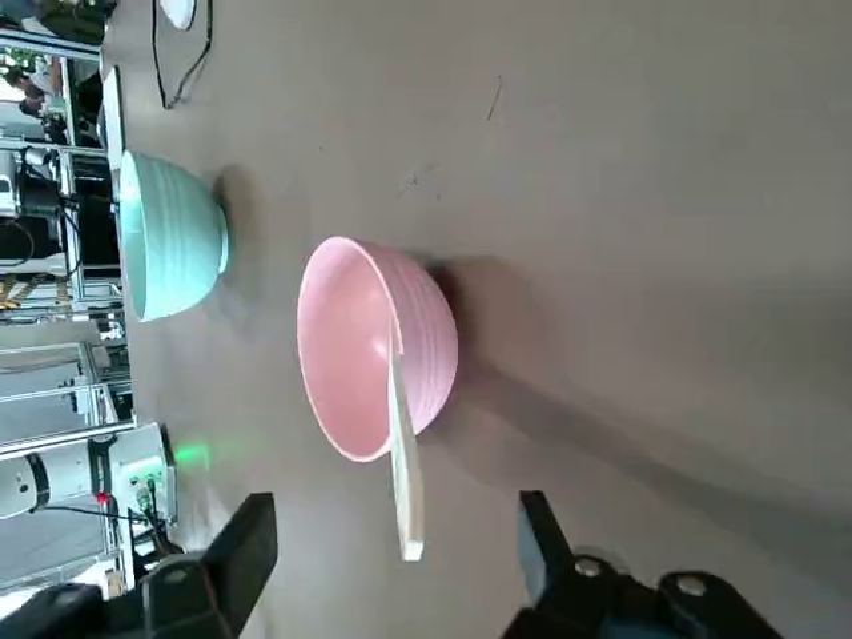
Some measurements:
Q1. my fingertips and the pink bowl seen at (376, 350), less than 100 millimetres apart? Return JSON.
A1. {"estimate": false}

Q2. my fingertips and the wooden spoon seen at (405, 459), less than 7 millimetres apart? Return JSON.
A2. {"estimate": false}

